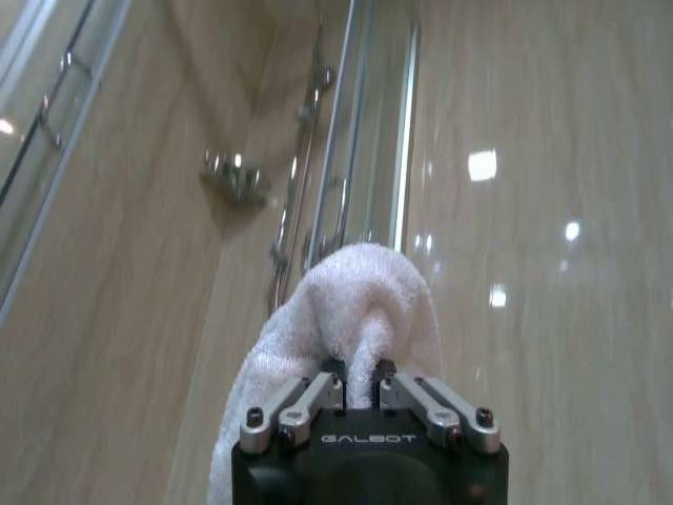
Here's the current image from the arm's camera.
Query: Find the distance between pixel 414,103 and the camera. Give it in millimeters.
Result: approx. 1170 mm
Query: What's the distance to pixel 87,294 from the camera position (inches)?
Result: approx. 36.3 in
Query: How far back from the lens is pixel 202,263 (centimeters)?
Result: approx. 126.6 cm
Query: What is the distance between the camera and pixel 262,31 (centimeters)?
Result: approx. 154.8 cm
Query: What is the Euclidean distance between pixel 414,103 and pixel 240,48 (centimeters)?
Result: approx. 77.2 cm
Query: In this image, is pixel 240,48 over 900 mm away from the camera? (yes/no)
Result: yes
